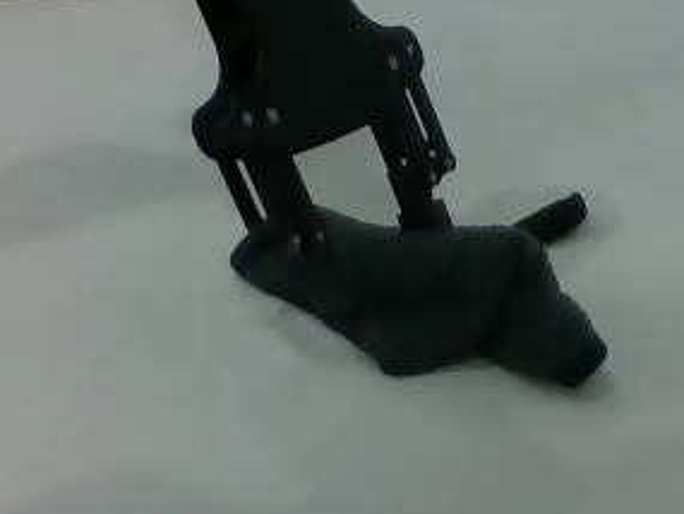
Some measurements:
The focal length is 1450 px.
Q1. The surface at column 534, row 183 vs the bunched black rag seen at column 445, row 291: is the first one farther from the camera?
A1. yes

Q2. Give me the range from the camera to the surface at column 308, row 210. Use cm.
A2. 49.4

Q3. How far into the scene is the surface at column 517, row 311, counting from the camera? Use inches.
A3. 18.9

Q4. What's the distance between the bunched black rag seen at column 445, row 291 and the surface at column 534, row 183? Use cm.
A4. 12.9

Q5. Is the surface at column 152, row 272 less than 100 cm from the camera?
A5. yes

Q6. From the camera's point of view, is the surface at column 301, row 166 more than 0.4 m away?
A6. yes

